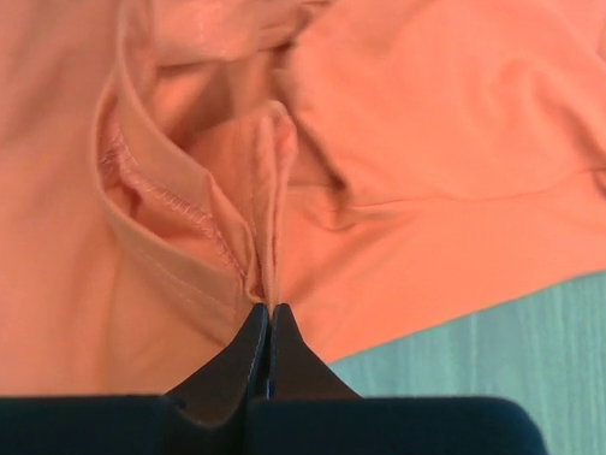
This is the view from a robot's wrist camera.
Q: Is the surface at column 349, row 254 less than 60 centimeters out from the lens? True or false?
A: true
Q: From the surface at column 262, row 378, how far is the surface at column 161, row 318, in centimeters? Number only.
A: 12.8
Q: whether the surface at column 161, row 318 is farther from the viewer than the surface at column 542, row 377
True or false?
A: false
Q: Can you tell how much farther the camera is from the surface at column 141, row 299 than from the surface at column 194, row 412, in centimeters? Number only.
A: 14.0
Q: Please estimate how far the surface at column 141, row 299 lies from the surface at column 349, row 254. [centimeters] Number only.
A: 10.4
